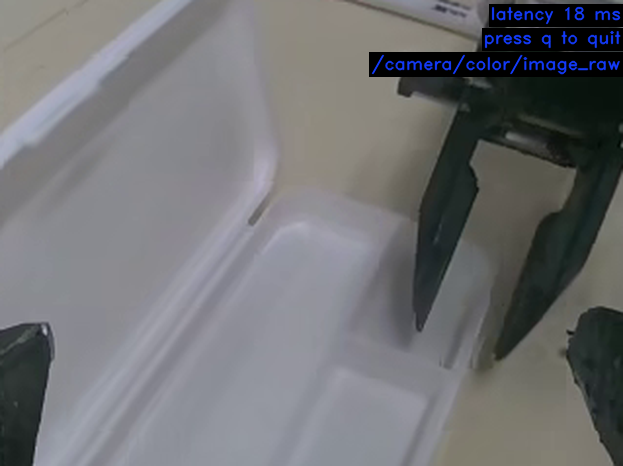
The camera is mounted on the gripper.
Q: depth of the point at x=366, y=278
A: 28.5 cm
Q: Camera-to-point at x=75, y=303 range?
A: 21.0 cm
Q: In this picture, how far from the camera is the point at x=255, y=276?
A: 28.0 cm
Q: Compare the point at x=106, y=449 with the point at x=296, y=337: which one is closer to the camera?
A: the point at x=106, y=449
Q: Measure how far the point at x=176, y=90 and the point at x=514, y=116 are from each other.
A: 10.2 cm
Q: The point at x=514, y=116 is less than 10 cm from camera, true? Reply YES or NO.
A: NO
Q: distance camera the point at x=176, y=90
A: 24.0 cm
